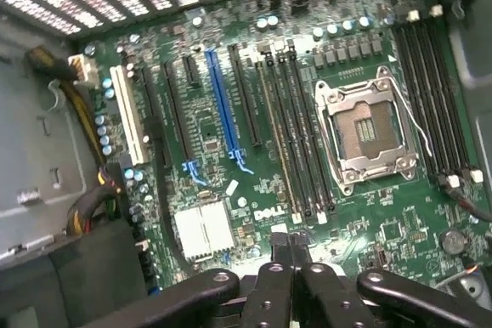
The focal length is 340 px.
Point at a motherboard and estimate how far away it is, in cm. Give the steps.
Pixel: (299, 104)
Endpoints: (124, 173), (460, 92)
Apparent span = √((460 - 124)² + (173 - 92)²) = 346 px
Actual span ≈ 30.6 cm
Depth = focal length × actual span / apparent span = 340 × 30.6 / 346 = 30.1 cm
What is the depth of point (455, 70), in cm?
29.8
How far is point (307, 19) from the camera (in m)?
0.298
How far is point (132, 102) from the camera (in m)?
0.296
